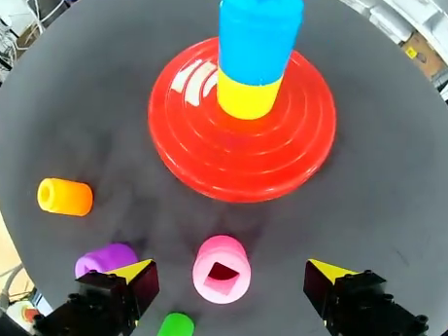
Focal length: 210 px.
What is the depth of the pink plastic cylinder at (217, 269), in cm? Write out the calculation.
Actual size ≈ 3.3 cm
Opposite edges: (192, 269), (250, 269)
Apparent size = 250 − 192 = 58 px
Depth = focal length × actual size / apparent size = 210 × 3.3 / 58 = 11.9 cm
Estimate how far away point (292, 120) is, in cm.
15.8
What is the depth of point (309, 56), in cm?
19.1
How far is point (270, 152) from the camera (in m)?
0.154
